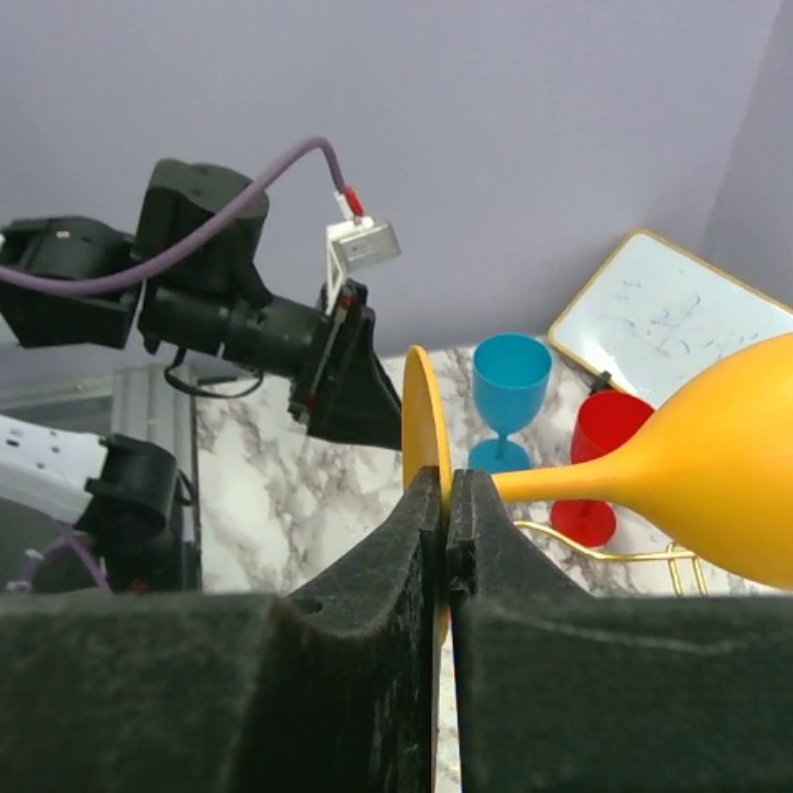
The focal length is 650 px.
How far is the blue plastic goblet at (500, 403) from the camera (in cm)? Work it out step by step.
Real span ≈ 6.8 cm
Edge pixels: (474, 402), (540, 405)
Span in pixels = √((540 − 474)² + (405 − 402)²) = 66 px
Distance = focal length × real span / span in pixels = 650 × 6.8 / 66 = 67.0 cm
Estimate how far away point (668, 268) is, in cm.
88.8
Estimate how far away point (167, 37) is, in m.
0.58
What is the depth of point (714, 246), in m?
0.96
